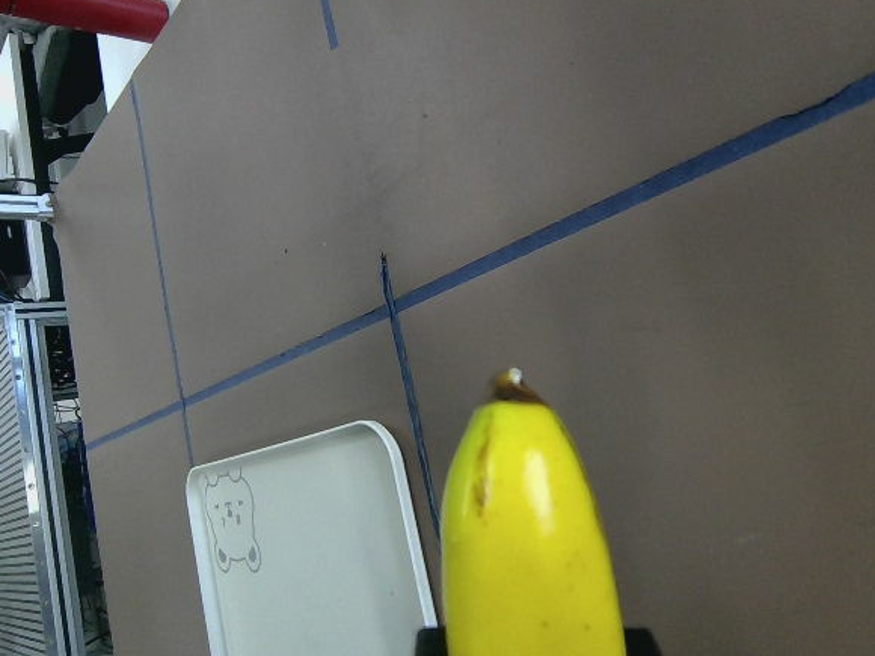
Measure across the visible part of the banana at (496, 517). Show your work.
True size: about 3.1 cm
Edges: (442, 522), (597, 510)
Size in pixels = sqrt((597 - 442)^2 + (522 - 510)^2) = 155 px
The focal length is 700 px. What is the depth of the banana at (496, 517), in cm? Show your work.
Distance from the camera = focal length * true size / size in pixels = 700 * 3.1 / 155 = 14.0 cm
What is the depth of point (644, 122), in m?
0.34
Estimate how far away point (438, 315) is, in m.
0.46
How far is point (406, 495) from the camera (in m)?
0.48
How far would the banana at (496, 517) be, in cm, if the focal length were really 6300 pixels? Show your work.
Distance from the camera = focal length * true size / size in pixels = 6300 * 3.1 / 155 = 126.0 cm
